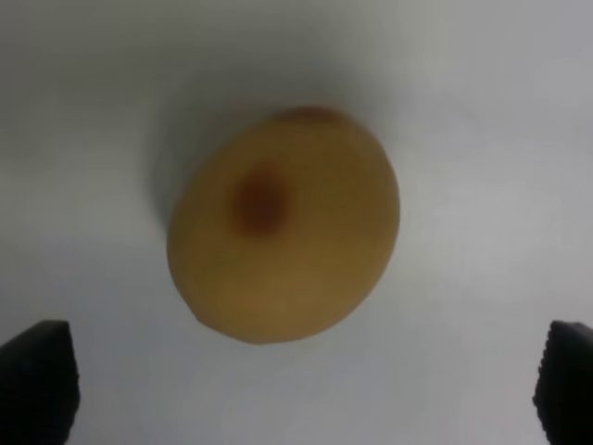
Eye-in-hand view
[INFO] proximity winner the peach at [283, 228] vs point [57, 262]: the peach at [283, 228]
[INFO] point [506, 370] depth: 213 millimetres
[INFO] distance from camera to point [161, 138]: 185 millimetres
